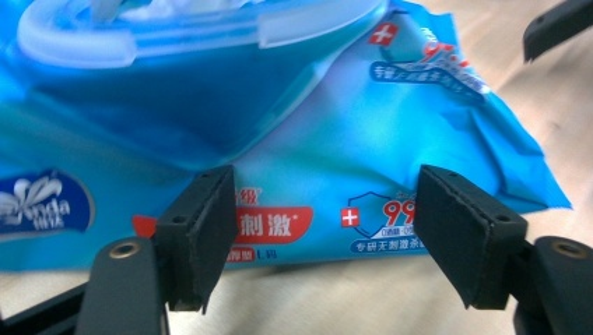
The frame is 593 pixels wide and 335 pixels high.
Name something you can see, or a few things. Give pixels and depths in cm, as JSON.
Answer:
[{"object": "pack", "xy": [280, 105], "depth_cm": 9.3}]

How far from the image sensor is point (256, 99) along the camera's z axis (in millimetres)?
91

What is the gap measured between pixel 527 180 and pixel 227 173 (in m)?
0.100

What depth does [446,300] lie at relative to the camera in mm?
120

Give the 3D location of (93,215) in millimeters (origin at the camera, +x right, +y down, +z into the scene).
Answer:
(-64, 15, 95)

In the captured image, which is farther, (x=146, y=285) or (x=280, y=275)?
(x=280, y=275)

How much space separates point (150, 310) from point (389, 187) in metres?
0.074

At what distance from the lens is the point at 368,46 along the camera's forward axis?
10.4 cm

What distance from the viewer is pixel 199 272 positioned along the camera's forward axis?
0.221 ft

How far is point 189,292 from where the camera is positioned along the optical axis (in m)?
0.067

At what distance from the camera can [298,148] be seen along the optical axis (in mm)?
98

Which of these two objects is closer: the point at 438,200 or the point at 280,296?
the point at 438,200

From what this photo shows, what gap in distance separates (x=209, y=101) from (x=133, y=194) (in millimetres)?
39

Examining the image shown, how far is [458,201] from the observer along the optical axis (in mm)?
76

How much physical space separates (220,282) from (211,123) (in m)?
0.065

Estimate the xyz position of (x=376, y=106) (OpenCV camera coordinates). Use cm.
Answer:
(2.7, -2.1, 10.2)

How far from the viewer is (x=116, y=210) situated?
0.095m

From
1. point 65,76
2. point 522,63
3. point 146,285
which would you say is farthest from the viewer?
point 522,63
